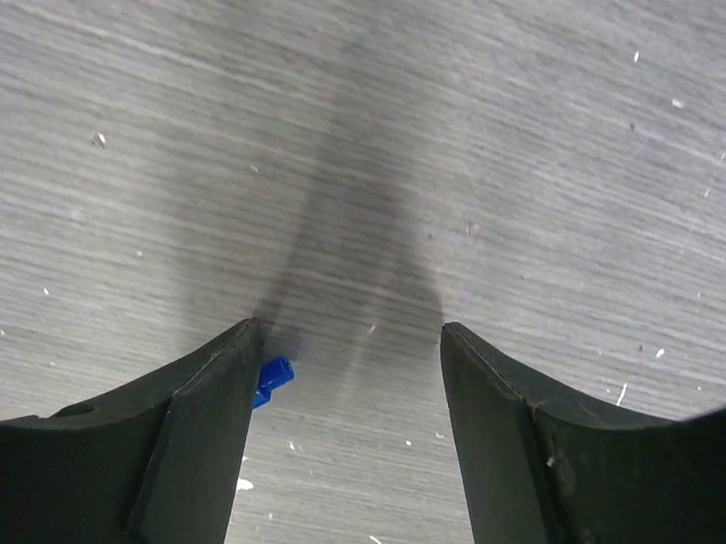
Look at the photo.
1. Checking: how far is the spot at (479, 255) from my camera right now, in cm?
15.1 centimeters.
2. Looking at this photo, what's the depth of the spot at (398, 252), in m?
0.148 meters.
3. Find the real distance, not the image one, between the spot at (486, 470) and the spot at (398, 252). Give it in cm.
7.3 centimeters.
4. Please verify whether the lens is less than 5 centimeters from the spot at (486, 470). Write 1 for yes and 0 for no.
0
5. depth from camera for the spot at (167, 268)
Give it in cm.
14.2 centimeters.
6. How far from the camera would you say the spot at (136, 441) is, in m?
0.066 meters.
